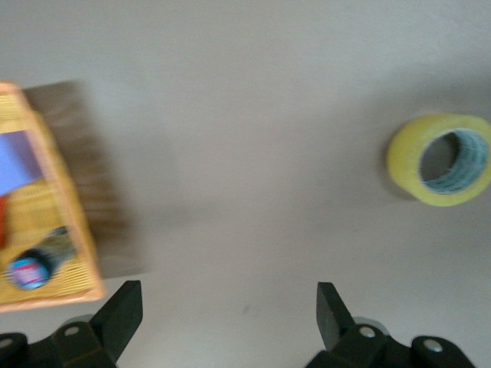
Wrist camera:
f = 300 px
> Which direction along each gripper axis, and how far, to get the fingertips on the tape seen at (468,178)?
28.0 cm to the right, 5.6 cm up and 20.3 cm forward
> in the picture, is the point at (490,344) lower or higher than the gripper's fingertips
lower
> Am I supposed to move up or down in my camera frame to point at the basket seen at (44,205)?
up
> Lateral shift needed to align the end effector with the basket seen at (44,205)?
27.5 cm to the left
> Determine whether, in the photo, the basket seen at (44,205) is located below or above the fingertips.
above
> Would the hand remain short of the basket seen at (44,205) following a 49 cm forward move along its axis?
no
